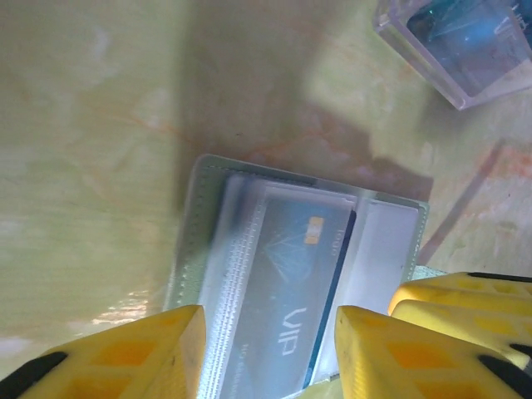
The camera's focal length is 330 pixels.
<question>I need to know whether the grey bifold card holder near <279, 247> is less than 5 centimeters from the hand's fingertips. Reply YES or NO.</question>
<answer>YES</answer>
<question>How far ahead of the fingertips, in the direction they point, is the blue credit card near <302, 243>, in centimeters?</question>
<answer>3.3 centimeters</answer>
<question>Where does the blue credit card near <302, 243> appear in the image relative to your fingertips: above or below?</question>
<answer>above</answer>
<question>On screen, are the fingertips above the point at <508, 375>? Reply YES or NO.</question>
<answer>YES</answer>
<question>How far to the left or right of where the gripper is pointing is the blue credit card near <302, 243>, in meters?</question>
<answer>right: 0.012 meters</answer>
